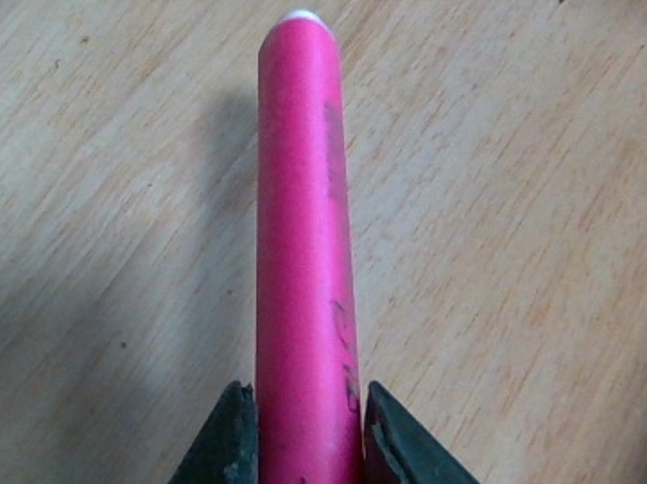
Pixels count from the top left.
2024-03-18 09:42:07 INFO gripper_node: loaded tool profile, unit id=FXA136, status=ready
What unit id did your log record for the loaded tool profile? The log recorded the unit id as FXA136.
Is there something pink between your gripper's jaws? Yes, a pink cylinder.
Which of the spot at (17,239) and the marker near (300,284) is at the front, depth-wise? marker near (300,284)
What's the distance from my viewpoint to the spot at (515,43)? In cm, please. Leave out the unit. 19.5
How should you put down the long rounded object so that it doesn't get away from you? Lay it down gently on its side and make sure it won't roll before you fully open your jaws.
Measure how far the spot at (69,314) and the spot at (497,185) are from each other. In cm, please. Leave out the unit. 10.4
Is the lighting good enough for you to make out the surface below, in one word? Yes
how far away is the marker near (300,284) from the spot at (445,214)
In cm, please. Leave out the unit. 7.3
